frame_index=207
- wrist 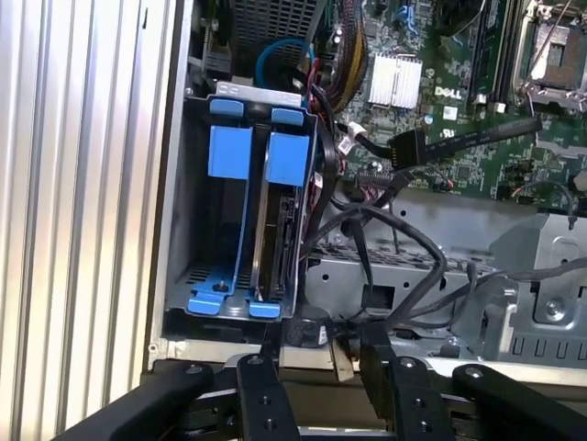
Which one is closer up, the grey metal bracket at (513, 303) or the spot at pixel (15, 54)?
grey metal bracket at (513, 303)
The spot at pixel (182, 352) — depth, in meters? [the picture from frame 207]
0.182
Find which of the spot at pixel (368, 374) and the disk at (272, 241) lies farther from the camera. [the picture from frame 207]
disk at (272, 241)
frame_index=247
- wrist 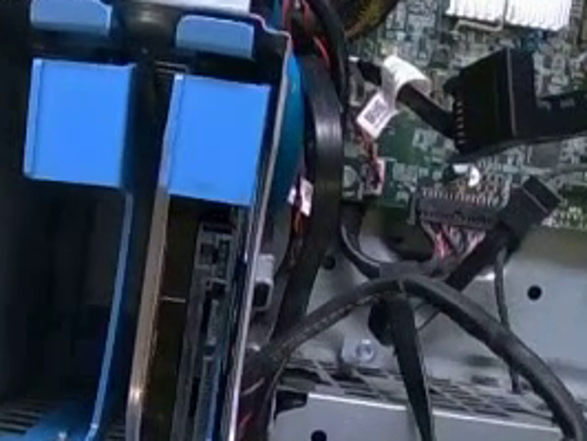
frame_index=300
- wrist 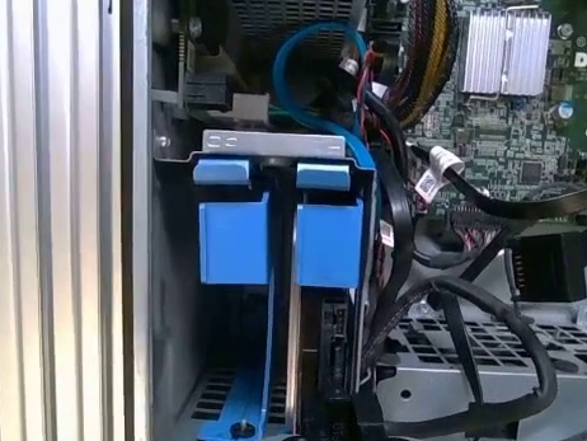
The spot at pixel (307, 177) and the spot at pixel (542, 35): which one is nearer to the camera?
spot at pixel (307, 177)
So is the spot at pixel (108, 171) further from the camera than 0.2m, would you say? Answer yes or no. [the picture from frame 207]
Yes.
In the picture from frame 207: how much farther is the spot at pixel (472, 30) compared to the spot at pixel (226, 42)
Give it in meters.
0.115
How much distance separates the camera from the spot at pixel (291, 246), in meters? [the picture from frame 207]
0.202
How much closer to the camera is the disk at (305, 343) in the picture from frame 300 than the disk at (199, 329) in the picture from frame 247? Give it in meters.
0.028
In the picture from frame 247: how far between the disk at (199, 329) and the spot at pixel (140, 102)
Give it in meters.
0.053
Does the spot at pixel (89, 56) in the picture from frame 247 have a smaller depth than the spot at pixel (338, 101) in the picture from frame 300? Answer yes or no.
Yes.
